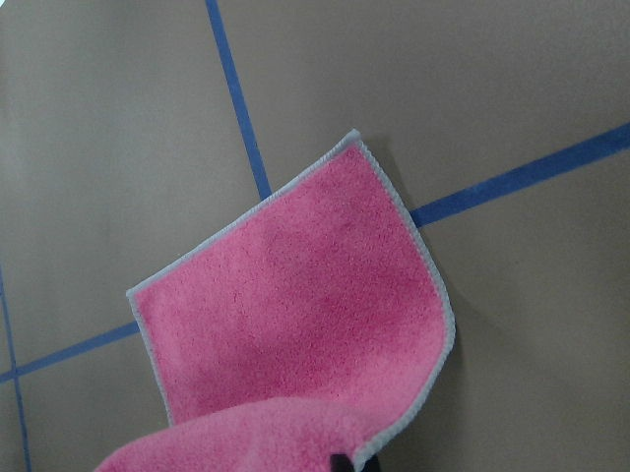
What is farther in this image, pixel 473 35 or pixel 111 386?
pixel 111 386

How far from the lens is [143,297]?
0.37 metres

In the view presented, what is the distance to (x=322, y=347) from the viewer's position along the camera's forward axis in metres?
0.27

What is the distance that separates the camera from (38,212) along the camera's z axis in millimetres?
473

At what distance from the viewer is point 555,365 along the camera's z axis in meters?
0.21

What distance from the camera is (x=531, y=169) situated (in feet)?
0.70

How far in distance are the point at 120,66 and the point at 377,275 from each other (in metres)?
0.30

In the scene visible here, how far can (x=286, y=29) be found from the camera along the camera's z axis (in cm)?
29.4

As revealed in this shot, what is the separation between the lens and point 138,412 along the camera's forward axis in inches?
14.81

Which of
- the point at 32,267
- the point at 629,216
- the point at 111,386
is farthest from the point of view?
the point at 32,267

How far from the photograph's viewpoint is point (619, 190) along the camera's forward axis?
19.4 centimetres

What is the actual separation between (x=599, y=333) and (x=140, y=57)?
0.38m

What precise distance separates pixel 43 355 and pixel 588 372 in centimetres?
48.2

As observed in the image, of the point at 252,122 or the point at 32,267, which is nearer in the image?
the point at 252,122

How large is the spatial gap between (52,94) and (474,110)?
42.4cm

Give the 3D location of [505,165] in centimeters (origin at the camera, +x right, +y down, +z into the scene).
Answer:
(9.2, -3.3, 21.9)

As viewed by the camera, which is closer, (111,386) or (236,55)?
(236,55)

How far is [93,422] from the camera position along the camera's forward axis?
41.2cm

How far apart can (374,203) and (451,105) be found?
0.07m

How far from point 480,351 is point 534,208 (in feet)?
0.24

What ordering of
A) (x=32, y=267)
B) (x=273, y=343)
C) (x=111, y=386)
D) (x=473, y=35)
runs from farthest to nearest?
(x=32, y=267) > (x=111, y=386) > (x=273, y=343) > (x=473, y=35)

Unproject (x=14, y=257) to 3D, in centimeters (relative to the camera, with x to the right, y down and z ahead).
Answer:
(-33.4, 2.5, 50.2)

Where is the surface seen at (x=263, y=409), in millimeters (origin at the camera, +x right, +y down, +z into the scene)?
(-22, 74, 192)
